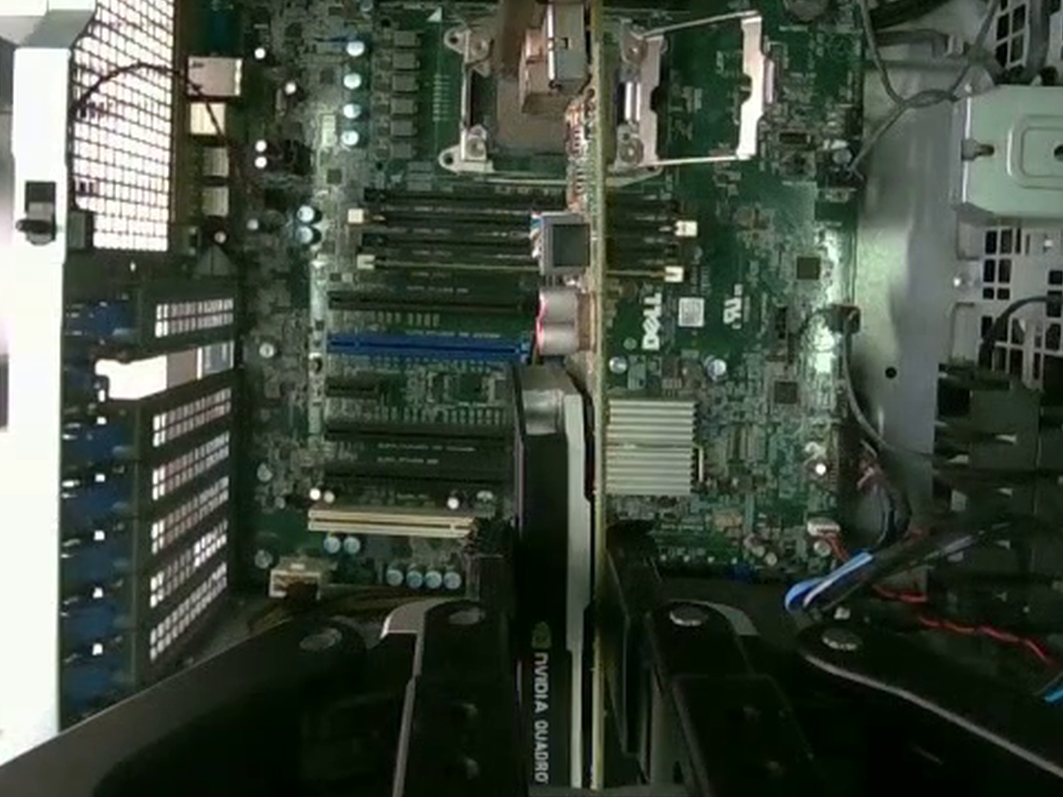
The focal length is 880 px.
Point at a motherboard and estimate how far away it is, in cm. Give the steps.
Pixel: (387, 209)
Edges: (223, 251), (853, 251)
Span in pixels = 853 - 223 = 630 px
True span ≈ 29.6 cm
Depth = focal length * true span / span in pixels = 880 * 29.6 / 630 = 41.3 cm
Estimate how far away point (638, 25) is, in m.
0.41
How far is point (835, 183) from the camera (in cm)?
40.5
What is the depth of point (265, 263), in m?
0.41
